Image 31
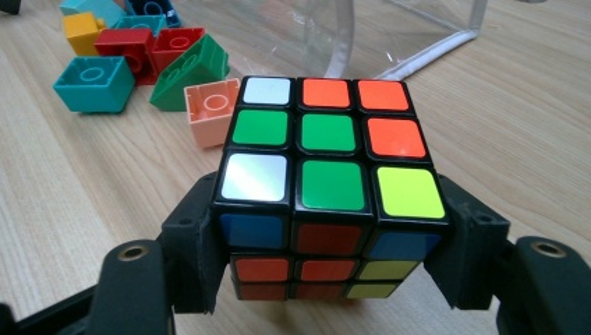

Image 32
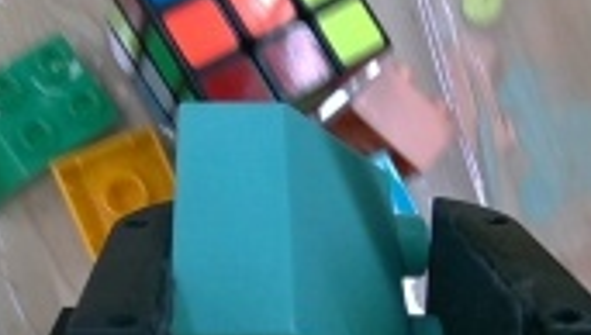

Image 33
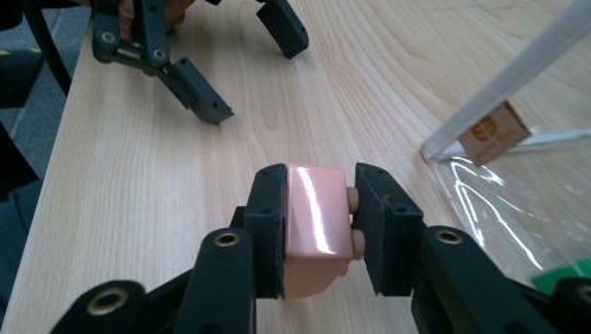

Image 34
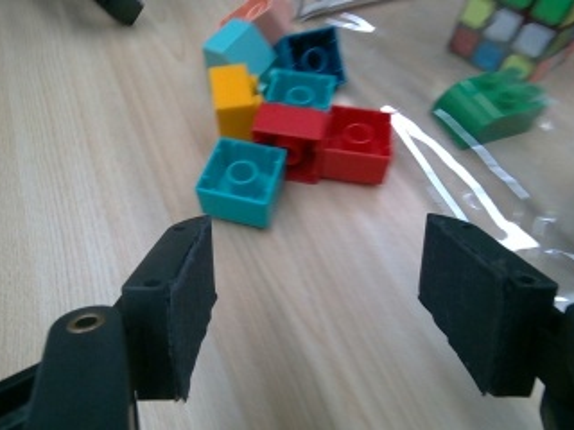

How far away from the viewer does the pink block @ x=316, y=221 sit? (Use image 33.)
86 mm
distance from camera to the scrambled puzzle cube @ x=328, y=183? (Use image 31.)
72 mm
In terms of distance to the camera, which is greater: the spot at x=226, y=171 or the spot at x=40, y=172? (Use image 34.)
the spot at x=40, y=172
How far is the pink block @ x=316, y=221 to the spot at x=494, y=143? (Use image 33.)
101 mm
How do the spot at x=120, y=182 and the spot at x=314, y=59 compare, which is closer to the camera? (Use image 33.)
the spot at x=120, y=182
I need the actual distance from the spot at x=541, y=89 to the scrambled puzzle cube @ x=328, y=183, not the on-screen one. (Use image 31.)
230 mm
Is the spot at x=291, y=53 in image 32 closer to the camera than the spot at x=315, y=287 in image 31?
no
